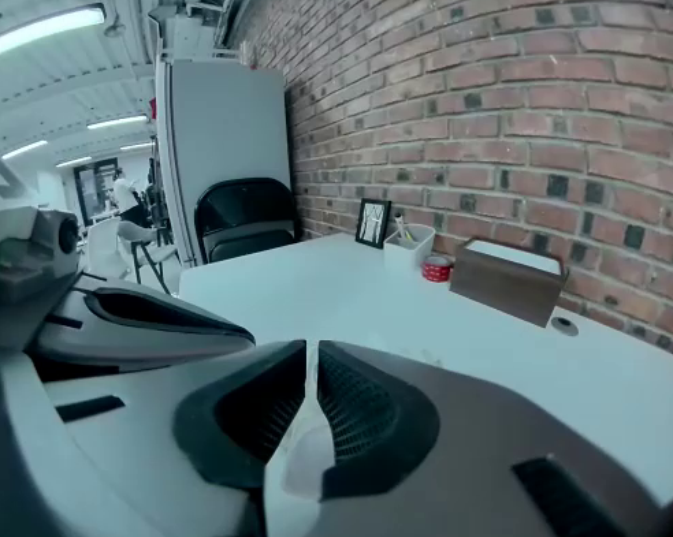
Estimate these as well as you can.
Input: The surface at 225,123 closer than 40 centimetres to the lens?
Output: no
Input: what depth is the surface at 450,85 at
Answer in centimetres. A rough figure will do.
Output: 35 centimetres.
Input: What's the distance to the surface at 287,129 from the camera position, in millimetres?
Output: The camera is 910 millimetres from the surface at 287,129.
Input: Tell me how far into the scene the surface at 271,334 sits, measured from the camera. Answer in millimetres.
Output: Looks like 321 millimetres.
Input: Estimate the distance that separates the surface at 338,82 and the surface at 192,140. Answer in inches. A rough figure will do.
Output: The distance is about 23 inches.
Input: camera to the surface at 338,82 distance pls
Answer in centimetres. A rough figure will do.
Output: It's roughly 57 centimetres from the lens.
